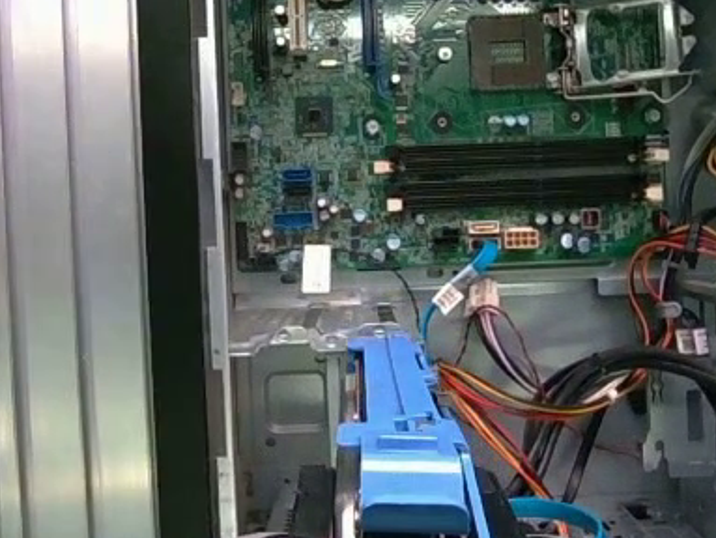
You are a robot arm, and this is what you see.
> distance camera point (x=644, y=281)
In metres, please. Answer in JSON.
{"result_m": 0.403}
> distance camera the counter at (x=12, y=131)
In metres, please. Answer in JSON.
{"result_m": 0.430}
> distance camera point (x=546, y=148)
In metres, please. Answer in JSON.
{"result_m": 0.406}
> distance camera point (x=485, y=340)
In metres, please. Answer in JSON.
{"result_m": 0.409}
